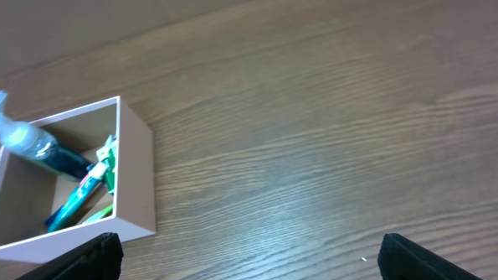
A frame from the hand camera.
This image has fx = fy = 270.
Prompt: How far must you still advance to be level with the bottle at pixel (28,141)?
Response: 26.7cm

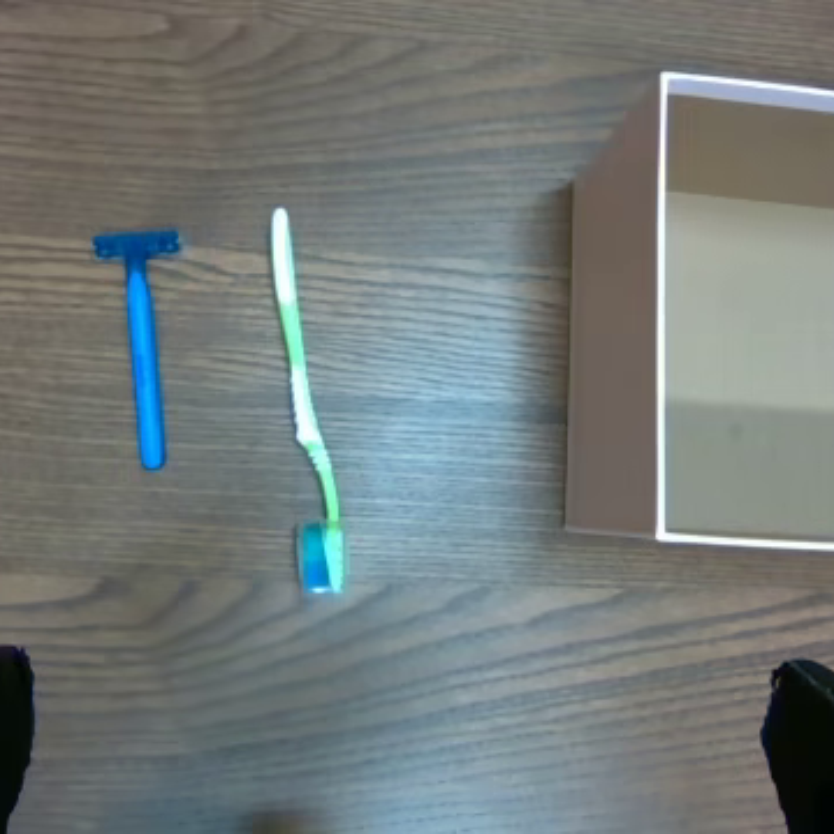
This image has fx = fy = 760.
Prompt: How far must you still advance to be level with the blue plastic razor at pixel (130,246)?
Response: 28.8cm

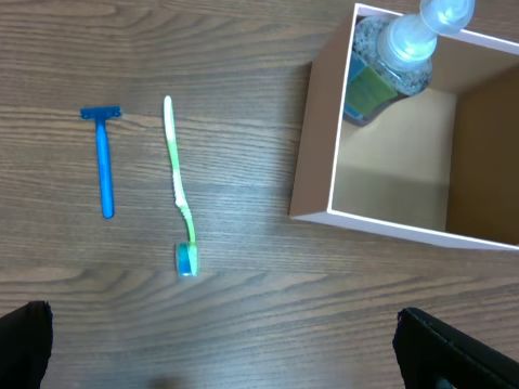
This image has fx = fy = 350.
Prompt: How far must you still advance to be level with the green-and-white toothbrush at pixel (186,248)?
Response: 22.3cm

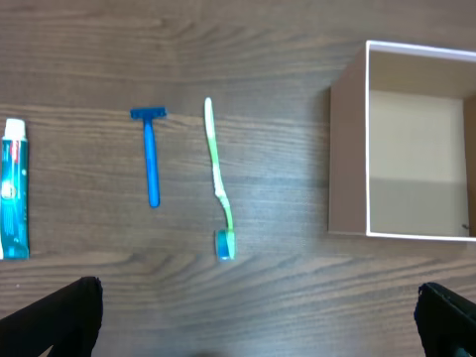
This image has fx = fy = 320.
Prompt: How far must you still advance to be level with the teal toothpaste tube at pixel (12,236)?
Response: 20.0cm

